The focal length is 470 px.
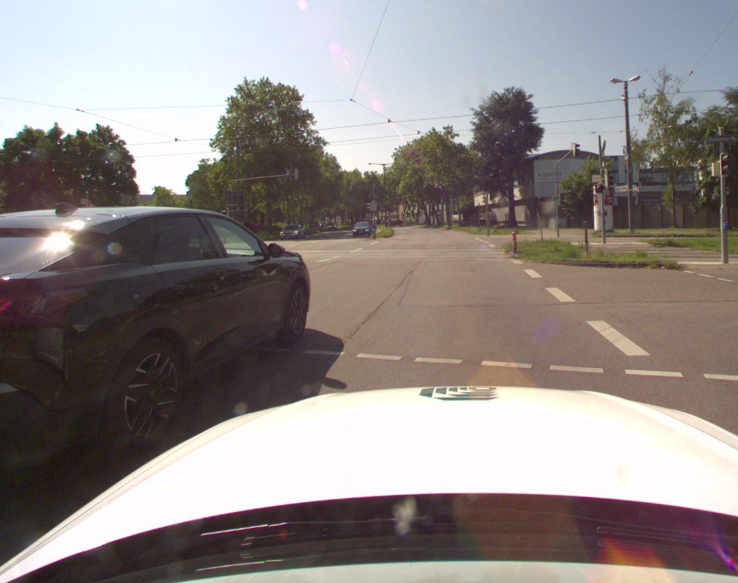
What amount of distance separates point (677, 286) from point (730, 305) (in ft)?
6.11

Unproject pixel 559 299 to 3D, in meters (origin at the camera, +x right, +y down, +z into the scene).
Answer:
(3.32, 0.19, 7.85)

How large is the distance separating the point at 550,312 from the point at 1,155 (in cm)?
6121

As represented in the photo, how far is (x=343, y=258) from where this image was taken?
19.1 meters

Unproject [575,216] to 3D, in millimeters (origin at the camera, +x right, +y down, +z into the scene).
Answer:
(21638, -7426, 45702)

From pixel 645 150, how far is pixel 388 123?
28.3 m

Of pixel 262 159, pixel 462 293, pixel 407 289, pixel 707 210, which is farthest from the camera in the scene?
pixel 262 159

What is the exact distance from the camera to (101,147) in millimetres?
54262

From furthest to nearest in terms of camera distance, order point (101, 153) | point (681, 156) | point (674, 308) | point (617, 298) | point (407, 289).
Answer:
point (101, 153) → point (681, 156) → point (407, 289) → point (617, 298) → point (674, 308)

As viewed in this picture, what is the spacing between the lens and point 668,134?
3446 centimetres

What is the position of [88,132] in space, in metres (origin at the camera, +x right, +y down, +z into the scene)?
(-30.38, -17.62, 56.05)

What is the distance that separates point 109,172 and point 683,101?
56918mm

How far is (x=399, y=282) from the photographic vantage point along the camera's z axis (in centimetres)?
1104

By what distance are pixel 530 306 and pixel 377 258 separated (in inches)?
422

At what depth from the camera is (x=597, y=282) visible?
375 inches

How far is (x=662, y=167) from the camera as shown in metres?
35.3

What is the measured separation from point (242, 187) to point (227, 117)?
8574 mm

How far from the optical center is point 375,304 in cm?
845

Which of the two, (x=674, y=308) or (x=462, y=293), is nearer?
(x=674, y=308)

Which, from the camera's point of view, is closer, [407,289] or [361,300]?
[361,300]

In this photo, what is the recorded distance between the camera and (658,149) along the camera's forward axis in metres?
35.0

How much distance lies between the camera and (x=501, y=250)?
20.1 m

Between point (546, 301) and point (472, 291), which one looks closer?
point (546, 301)
